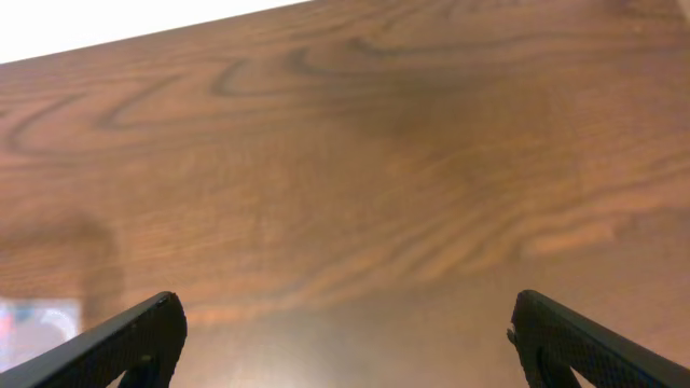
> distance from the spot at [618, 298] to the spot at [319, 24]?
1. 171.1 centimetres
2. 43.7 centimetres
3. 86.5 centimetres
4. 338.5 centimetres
2.
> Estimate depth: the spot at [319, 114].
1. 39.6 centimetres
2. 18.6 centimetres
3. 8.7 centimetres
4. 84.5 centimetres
1.
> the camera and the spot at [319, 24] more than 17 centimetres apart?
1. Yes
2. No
1.
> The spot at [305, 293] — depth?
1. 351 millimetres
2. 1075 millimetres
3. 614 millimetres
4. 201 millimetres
1.
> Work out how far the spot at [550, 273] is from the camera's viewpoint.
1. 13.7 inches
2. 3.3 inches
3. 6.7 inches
1.
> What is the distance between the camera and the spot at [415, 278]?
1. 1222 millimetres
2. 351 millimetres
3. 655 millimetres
2.
